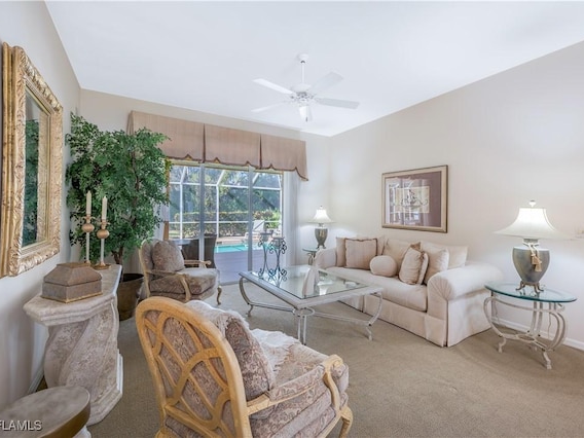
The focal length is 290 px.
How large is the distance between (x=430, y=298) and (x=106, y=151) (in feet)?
12.1

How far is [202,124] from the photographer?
4.53 metres

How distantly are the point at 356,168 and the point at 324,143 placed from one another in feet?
3.28

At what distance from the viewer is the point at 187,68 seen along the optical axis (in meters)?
3.21

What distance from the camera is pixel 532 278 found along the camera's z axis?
2513mm

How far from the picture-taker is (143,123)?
411cm

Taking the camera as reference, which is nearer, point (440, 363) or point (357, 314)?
point (440, 363)

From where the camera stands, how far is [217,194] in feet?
16.2

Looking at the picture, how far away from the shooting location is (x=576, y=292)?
2.66 m

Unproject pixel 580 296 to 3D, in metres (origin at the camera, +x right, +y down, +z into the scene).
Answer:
(2.71, 0.73, 2.63)

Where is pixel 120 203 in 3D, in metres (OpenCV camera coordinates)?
(-1.83, -0.17, 3.17)

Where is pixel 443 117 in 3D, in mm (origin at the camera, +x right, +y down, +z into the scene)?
(1999, -1331, 3747)

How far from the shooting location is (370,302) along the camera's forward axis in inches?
138

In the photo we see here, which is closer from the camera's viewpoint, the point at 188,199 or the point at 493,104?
the point at 493,104

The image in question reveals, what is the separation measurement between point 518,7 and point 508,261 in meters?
2.38

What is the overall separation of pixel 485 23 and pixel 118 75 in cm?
377

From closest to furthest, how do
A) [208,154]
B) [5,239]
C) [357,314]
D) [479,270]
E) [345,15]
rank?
[5,239], [345,15], [479,270], [357,314], [208,154]

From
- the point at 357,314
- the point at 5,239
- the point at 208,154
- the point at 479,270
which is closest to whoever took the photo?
the point at 5,239

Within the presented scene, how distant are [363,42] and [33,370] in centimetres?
364

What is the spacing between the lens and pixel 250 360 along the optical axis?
1.13 m

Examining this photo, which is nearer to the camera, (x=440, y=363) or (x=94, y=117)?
(x=440, y=363)

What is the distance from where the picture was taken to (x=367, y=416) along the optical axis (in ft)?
5.96

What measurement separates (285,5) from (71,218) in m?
3.19
